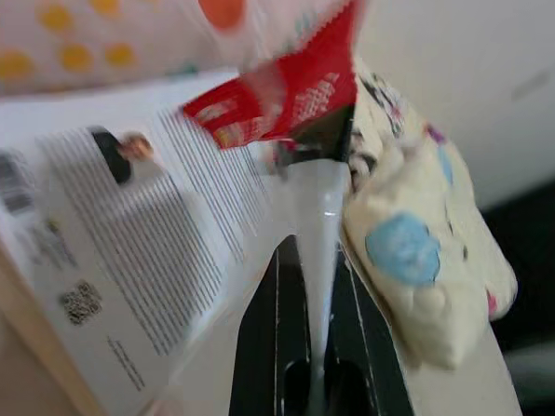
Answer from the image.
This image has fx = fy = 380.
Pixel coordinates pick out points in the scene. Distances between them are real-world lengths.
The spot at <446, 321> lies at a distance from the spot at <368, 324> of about 41.8 cm.
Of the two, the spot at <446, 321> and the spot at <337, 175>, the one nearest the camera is the spot at <337, 175>.
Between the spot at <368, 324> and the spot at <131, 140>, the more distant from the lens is the spot at <131, 140>.
